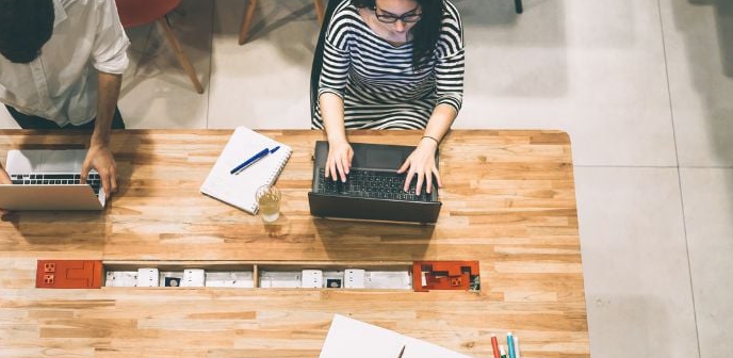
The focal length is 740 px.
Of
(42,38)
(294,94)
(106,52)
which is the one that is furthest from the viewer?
(294,94)

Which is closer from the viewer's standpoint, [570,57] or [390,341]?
[390,341]

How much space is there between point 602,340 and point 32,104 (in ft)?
8.16

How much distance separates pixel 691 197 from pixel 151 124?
2.65m

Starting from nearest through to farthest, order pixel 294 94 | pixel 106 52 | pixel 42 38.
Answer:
pixel 42 38 < pixel 106 52 < pixel 294 94

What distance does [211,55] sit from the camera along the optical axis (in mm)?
3838

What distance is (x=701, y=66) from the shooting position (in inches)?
148

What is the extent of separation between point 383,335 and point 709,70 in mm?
2471

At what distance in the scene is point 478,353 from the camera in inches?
88.7

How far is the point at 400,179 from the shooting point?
237 centimetres

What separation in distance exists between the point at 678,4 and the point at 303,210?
258cm

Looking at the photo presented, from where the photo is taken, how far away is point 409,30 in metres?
2.43

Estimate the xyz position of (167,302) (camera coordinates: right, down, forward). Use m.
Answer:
(-0.63, 0.39, 2.35)

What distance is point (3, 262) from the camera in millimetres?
2408

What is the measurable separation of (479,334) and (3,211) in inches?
62.5

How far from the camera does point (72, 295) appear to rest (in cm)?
237

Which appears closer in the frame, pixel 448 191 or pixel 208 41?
pixel 448 191

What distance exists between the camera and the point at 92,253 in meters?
2.42

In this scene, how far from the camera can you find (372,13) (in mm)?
2445

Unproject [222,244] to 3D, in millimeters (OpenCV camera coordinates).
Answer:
(-467, 214, 2419)

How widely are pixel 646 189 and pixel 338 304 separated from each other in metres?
1.89

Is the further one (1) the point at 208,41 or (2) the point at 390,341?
(1) the point at 208,41

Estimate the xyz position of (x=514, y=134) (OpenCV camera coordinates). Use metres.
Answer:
(0.51, -0.15, 2.56)
